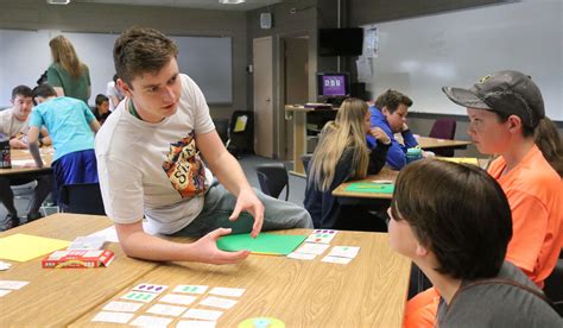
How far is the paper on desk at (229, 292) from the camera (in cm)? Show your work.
Edge pixels: (209, 290), (244, 292)
Actual size ~ 9.5 cm
Size in pixels = sqrt((244 - 209)**2 + (292 - 290)**2) = 35 px
Focal length ~ 530 px
Depth = focal length * actual size / size in pixels = 530 * 9.5 / 35 = 143.9 cm
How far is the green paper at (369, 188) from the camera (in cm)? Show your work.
Edge pixels: (346, 186), (394, 188)
Actual size ~ 28.5 cm
Size in pixels = sqrt((394 - 346)**2 + (188 - 186)**2) = 48 px
Depth = focal length * actual size / size in pixels = 530 * 28.5 / 48 = 314.7 cm
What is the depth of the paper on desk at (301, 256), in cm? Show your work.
Edge pixels: (287, 255), (315, 257)
Actual size ~ 9.2 cm
Size in pixels = sqrt((315 - 287)**2 + (257 - 255)**2) = 28 px
Depth = focal length * actual size / size in pixels = 530 * 9.2 / 28 = 174.1 cm
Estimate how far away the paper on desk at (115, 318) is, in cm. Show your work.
Edge pixels: (94, 316), (131, 318)
Actual size ~ 9.3 cm
Size in pixels = sqrt((131 - 94)**2 + (318 - 316)**2) = 37 px
Depth = focal length * actual size / size in pixels = 530 * 9.3 / 37 = 133.2 cm
